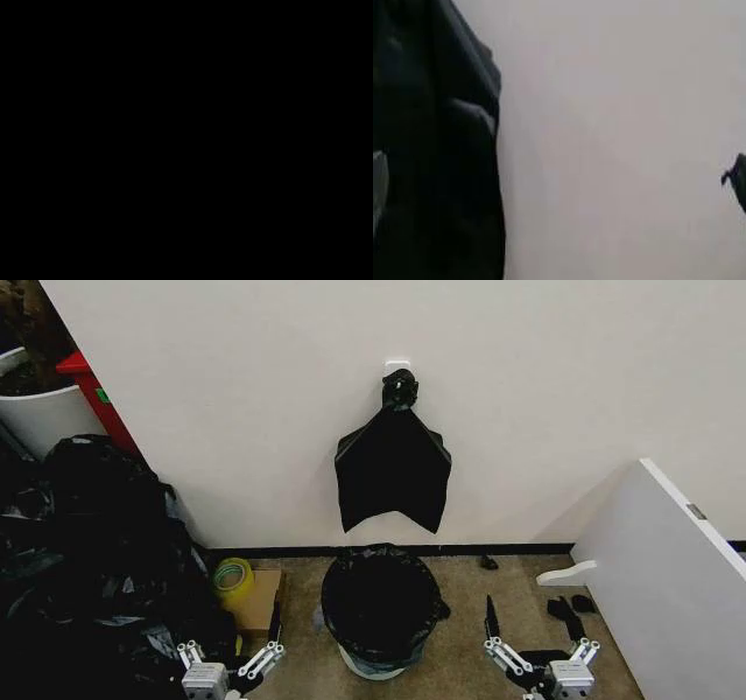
In camera coordinates, the surface at (544, 75) has a depth of 20.6 inches.
In camera coordinates, the surface at (563, 248) has a depth of 22.3 inches.
In camera coordinates, the surface at (437, 223) has a depth of 20.9 inches.
In camera coordinates, the surface at (613, 39) has a depth of 20.6 inches.
In camera coordinates, the surface at (383, 44) has a depth of 19.0 inches.
In camera coordinates, the surface at (716, 56) has a depth of 21.1 inches.
Seen from the camera, the surface at (390, 4) lies at a depth of 18.7 inches.
The segment joining the surface at (716, 56) and the surface at (544, 75) has a length of 8.6 inches.
